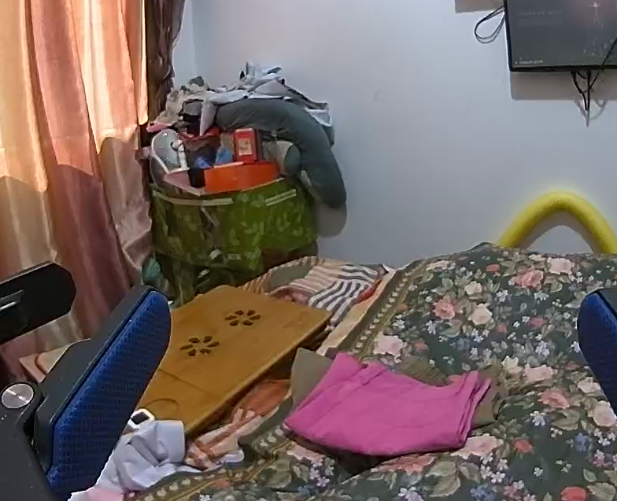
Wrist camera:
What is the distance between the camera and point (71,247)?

1.718 meters

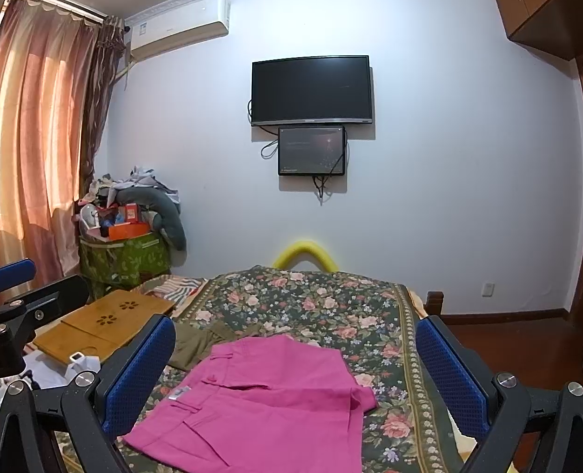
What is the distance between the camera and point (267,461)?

0.275 meters

